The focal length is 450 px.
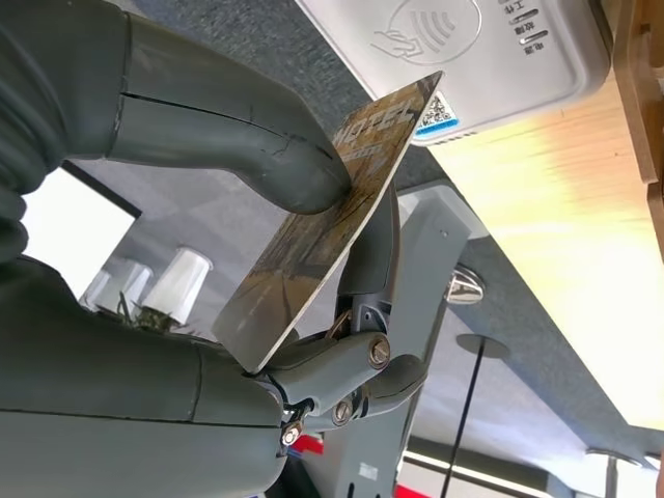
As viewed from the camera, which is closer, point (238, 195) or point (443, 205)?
point (443, 205)

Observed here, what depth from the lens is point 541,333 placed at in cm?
209.0

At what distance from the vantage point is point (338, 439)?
1111 millimetres

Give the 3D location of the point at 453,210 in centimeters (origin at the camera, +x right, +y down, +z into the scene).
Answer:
(40.0, -12.8, 146.9)

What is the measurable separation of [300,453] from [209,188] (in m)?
1.267

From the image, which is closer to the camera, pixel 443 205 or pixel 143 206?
pixel 443 205

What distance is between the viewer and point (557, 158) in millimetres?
220

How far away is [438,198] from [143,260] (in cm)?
274.0

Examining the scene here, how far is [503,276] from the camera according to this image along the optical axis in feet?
5.812

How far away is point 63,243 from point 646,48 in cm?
271.5

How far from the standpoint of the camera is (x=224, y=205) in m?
2.120

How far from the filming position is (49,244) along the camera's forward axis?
2329 millimetres

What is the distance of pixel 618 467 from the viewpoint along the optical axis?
339.1cm

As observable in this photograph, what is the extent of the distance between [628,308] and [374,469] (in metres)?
0.983

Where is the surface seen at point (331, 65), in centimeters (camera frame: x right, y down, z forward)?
(-0.1, -48.5, 118.5)

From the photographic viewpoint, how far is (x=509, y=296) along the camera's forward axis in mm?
1895

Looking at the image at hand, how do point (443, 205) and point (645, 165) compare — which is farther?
point (443, 205)

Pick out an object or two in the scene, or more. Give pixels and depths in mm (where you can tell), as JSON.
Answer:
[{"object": "brown printed ID card", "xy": [334, 213]}, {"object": "flat white card reader", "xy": [473, 47], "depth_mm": 160}]
